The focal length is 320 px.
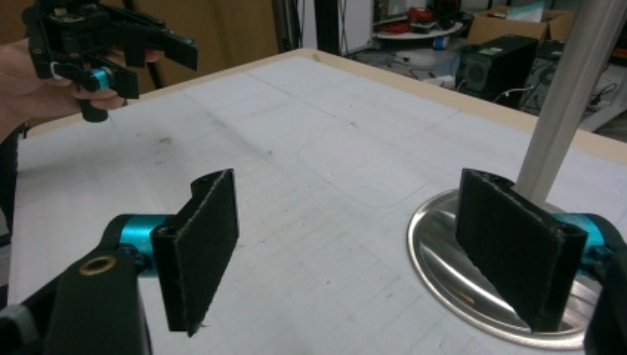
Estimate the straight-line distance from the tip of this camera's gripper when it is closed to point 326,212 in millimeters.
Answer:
183

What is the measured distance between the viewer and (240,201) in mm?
318

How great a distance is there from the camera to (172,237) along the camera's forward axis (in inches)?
2.75

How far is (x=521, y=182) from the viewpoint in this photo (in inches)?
7.98

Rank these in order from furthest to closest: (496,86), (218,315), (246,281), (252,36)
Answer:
(252,36) → (496,86) → (246,281) → (218,315)

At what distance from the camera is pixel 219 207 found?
9.2 centimetres

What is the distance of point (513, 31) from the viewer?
2076 millimetres

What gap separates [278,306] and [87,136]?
41.5 cm

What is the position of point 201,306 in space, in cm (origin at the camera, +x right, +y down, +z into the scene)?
(-2.7, 3.2, 7.9)

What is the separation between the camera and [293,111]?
46.9 cm

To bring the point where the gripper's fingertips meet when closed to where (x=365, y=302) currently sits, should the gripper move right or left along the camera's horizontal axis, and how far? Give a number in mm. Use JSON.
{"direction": "right", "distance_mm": 28}

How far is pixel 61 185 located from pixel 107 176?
50 millimetres

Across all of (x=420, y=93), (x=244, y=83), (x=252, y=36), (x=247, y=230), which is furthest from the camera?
(x=252, y=36)

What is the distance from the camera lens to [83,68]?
245mm

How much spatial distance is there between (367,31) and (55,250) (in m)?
2.583

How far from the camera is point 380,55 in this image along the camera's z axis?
8.623ft

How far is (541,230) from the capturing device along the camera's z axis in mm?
67

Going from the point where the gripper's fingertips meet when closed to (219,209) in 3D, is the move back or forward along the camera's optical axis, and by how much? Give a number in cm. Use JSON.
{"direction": "back", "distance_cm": 2.0}

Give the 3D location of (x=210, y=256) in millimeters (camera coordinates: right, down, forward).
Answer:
(-27, 21, 85)

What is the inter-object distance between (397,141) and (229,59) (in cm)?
168.9

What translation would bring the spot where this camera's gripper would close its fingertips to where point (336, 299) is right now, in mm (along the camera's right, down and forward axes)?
(8, 76, 111)

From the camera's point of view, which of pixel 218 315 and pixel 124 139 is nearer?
pixel 218 315

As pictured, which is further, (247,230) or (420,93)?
(420,93)

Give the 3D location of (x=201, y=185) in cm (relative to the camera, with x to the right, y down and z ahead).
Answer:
(-3.2, 0.2, 9.2)

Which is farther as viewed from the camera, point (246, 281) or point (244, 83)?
point (244, 83)

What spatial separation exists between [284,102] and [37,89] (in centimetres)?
29.4

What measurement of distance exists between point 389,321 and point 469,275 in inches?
2.56
